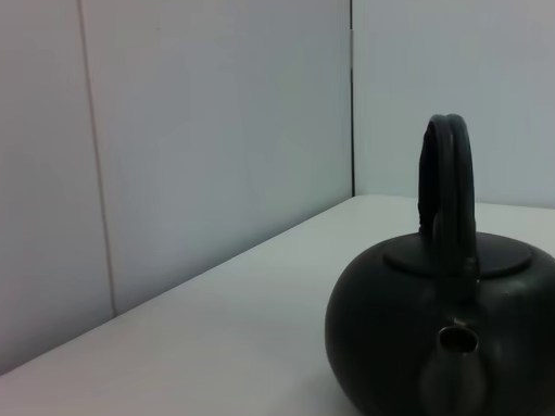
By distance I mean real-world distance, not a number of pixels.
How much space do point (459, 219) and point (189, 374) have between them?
0.210 metres

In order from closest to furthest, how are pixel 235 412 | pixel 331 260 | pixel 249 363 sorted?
1. pixel 235 412
2. pixel 249 363
3. pixel 331 260

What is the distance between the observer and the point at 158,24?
20.78 inches

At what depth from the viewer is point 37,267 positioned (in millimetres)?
461

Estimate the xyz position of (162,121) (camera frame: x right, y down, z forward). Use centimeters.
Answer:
(-9.4, -7.1, 54.5)

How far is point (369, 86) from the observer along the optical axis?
2.630 feet

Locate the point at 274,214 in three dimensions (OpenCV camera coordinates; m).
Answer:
(-0.003, 0.007, 0.704)

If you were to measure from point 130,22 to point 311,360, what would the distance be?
283 millimetres

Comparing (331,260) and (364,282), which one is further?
(331,260)

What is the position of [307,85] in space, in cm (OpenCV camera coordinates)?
(3.3, -13.5, 72.7)

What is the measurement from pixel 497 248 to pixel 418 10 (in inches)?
18.89

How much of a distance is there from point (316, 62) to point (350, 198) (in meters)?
0.189

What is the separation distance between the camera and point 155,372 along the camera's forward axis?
0.424m

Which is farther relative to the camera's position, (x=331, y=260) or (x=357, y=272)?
(x=331, y=260)

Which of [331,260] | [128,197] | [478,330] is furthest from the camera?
[331,260]

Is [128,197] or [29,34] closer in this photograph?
[29,34]

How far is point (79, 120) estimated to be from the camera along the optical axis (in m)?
0.475

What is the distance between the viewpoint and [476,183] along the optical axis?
30.53 inches

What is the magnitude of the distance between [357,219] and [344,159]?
0.112m

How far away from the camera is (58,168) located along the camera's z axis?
46.5 cm

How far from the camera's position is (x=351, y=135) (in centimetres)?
83.2

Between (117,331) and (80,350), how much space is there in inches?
1.27

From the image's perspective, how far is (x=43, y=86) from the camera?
44.8 centimetres
